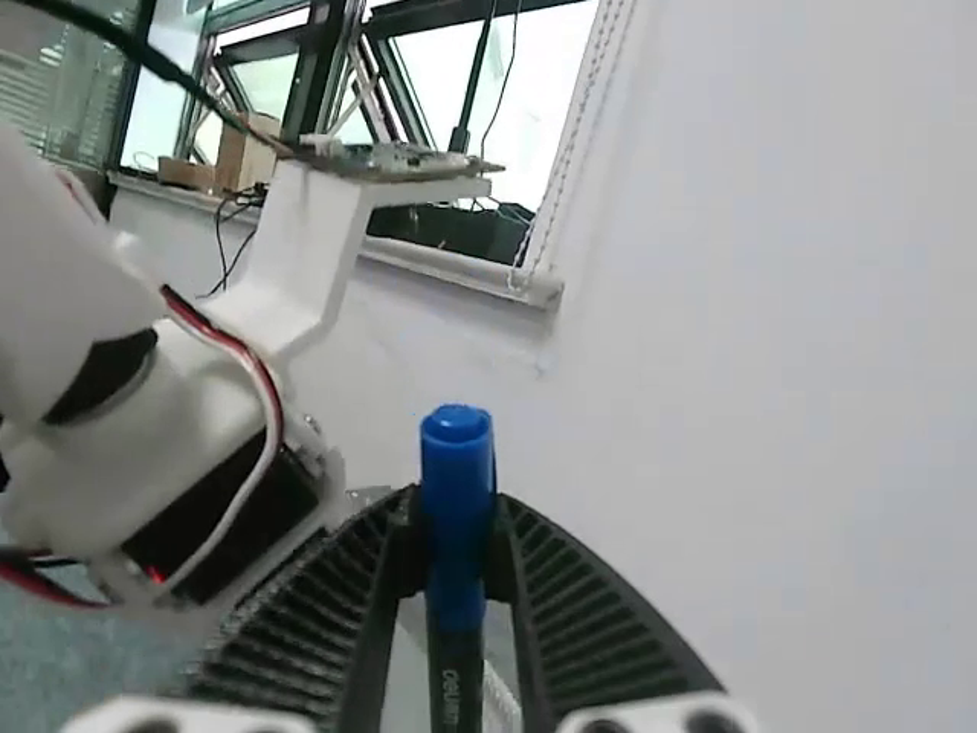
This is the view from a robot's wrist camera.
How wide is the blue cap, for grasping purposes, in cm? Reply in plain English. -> 1.2 cm, roughly.
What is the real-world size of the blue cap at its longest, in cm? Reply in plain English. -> About 4.2 cm.
